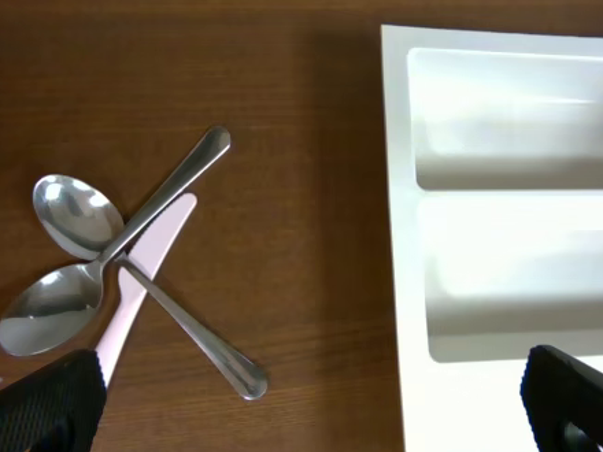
<question>Does dragging the white container seen at <572, 139> rightward take it away from the middle of the image?
A: no
B: yes</question>
<answer>B</answer>
<question>If each half of the frame held a separate inventory, which half's inventory, left or right, would contain the metal utensil seen at <48, 314>?
A: left
B: right</question>
<answer>A</answer>
<question>Which side edge, right or left, would the metal utensil seen at <48, 314> leave the frame through if it took the shortest horizontal path out?
A: left
B: right</question>
<answer>A</answer>
